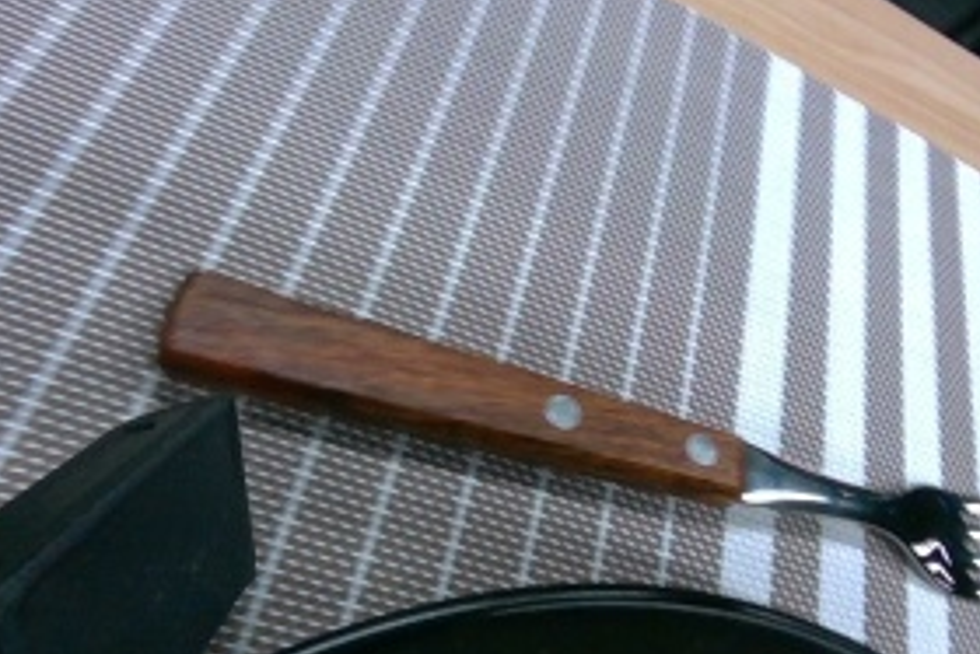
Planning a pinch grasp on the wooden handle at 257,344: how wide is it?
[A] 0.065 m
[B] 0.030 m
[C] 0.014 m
[C] 0.014 m
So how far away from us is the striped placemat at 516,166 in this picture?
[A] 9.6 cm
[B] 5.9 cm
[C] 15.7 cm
[C] 15.7 cm
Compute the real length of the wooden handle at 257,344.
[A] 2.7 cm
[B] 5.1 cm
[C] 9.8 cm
[C] 9.8 cm
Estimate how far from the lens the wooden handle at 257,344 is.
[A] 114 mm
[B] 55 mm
[A] 114 mm
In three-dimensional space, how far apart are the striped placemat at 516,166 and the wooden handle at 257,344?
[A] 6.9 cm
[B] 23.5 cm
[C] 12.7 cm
[A] 6.9 cm
